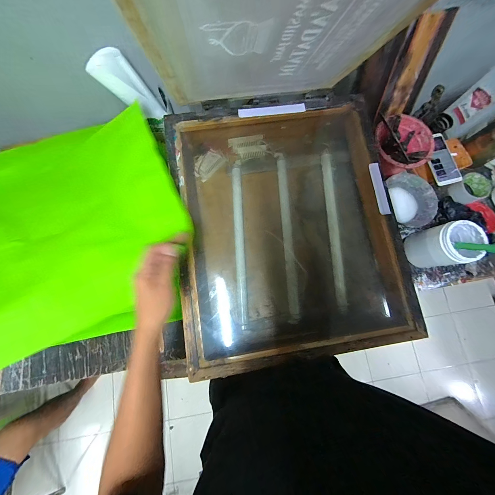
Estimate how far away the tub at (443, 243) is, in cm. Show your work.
Edges: (404, 249), (487, 237)
Actual size ~ 21.7 cm
Size in pixels = sqrt((487 - 404)**2 + (249 - 237)**2) = 84 px
Focal length ~ 210 px
Distance from the camera = focal length * actual size / size in pixels = 210 * 21.7 / 84 = 54.2 cm
